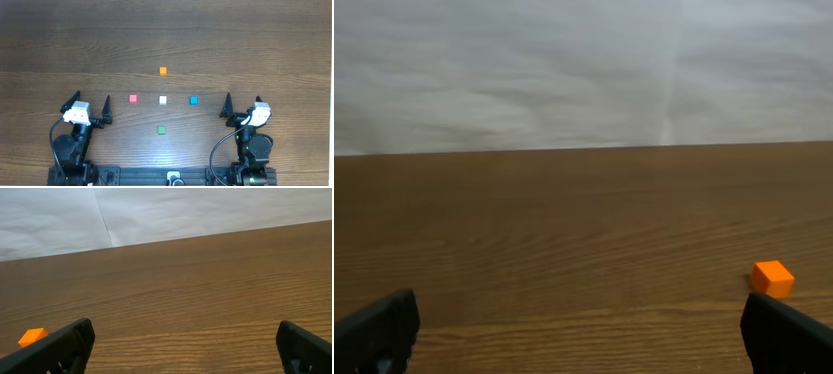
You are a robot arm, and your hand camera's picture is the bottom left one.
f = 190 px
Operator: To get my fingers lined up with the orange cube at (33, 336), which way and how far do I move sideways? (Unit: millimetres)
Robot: left: 250 millimetres
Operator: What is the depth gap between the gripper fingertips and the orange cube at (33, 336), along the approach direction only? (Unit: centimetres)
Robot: about 14.3 centimetres
